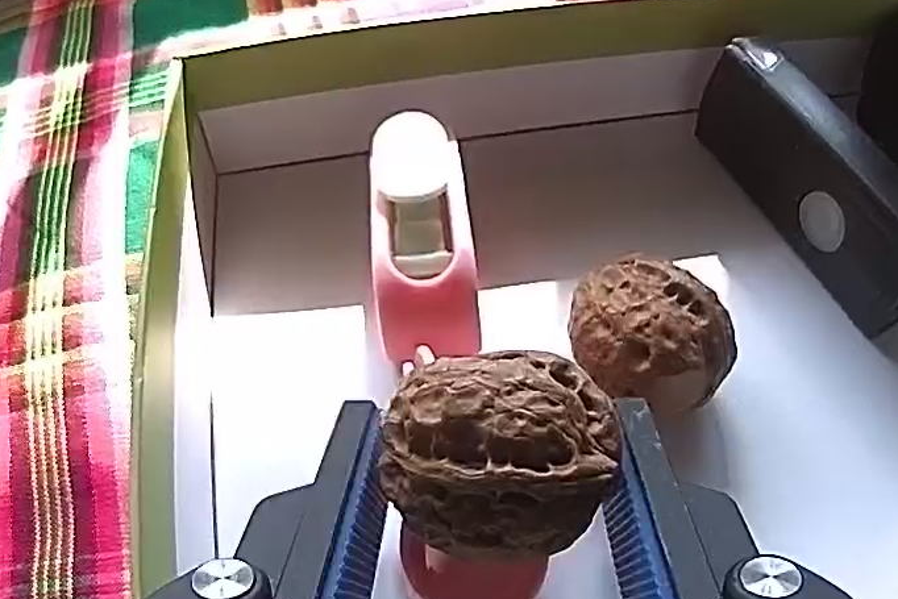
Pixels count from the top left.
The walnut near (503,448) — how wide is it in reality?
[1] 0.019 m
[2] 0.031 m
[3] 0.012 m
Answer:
[2]
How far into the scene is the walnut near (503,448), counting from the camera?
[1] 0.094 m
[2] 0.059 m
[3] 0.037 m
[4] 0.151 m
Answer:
[1]
